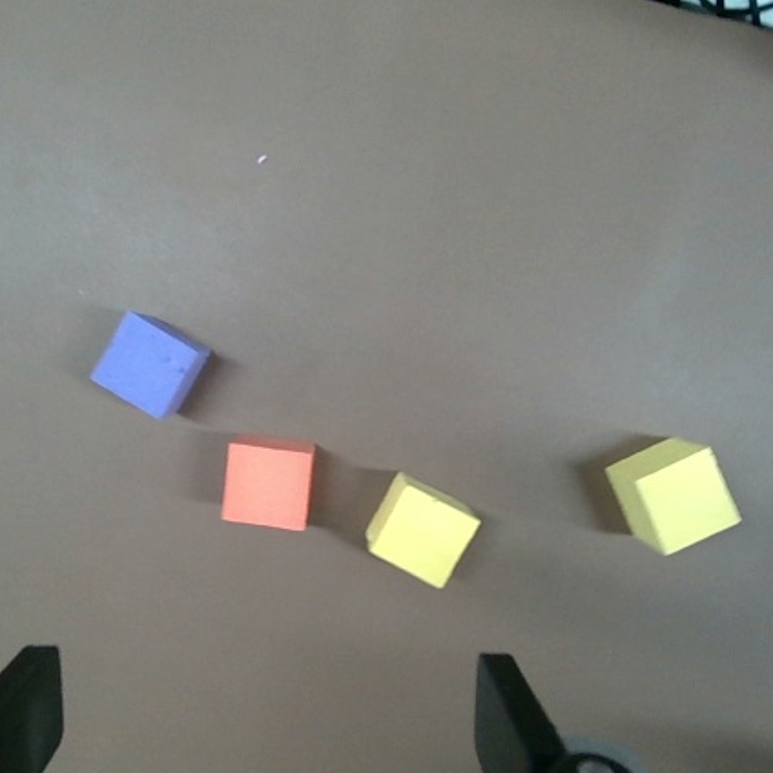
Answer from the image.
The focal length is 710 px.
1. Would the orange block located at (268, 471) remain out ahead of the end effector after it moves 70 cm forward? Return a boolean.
false
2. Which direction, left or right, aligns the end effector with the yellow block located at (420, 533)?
right
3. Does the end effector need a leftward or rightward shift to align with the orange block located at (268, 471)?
left
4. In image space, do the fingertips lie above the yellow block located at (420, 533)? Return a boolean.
false
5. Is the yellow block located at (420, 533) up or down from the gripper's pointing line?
down
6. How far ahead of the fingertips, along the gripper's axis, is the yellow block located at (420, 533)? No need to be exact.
approx. 36 cm
